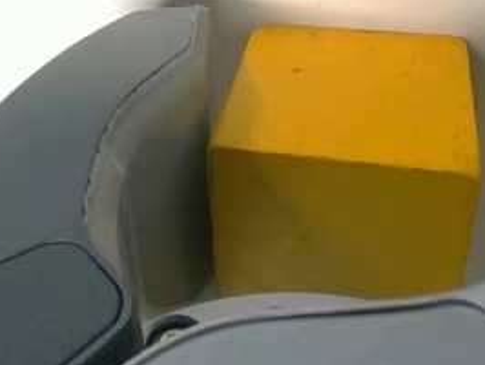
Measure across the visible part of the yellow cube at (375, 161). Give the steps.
True span ≈ 4.0 cm
Edge pixels: (208, 159), (480, 163)
Span in the image = sqrt((480 - 208)^2 + (163 - 159)^2) = 272 px
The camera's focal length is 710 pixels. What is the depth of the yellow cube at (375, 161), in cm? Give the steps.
Depth = focal length * true span / span in the image = 710 * 4.0 / 272 = 10.4 cm
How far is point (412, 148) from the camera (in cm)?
10.6
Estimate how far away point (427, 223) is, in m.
0.107
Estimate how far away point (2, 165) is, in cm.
8.6
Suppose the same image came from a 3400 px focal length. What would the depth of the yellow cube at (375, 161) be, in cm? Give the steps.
Depth = focal length * true span / span in the image = 3400 * 4.0 / 272 = 50.0 cm
